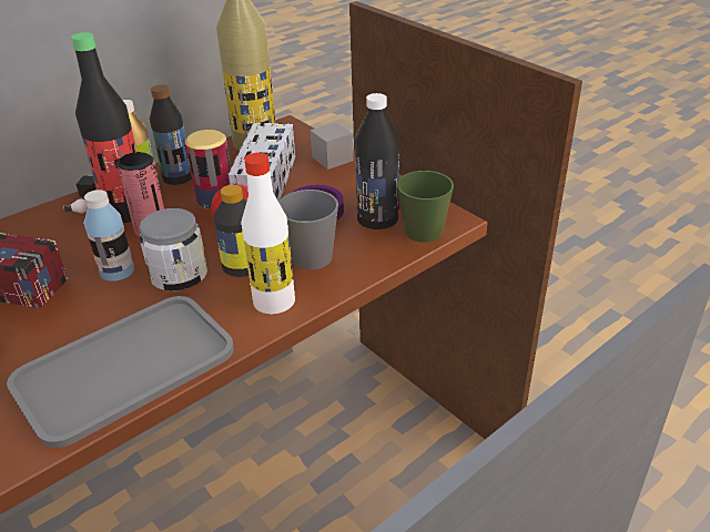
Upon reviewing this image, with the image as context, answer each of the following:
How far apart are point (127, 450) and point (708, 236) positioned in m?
2.02

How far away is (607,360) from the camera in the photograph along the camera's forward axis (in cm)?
77.8

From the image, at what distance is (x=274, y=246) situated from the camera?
0.95m

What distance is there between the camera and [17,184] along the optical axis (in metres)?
1.34

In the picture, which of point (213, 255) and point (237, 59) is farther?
point (237, 59)

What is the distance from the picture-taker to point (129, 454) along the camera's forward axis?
180.7cm

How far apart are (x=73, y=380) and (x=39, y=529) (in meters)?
0.93

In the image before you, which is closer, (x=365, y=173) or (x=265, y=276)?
(x=265, y=276)

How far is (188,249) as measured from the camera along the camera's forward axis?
1.03 metres

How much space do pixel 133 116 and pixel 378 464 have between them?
3.303 ft

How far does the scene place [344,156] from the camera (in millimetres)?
1349

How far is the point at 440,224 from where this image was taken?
44.58 inches

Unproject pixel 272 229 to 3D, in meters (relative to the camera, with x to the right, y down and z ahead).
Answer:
(-0.107, -0.047, 0.936)

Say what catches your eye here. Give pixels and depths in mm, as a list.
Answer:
- bottle (102, 124): 1107 mm
- can (140, 186): 1110 mm
- cup (424, 212): 1101 mm

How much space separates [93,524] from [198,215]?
85.9 centimetres

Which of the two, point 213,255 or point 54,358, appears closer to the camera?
point 54,358

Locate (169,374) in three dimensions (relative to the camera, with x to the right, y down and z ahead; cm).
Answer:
(-23.6, 13.8, 92.5)

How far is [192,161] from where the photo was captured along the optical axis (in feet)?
3.89
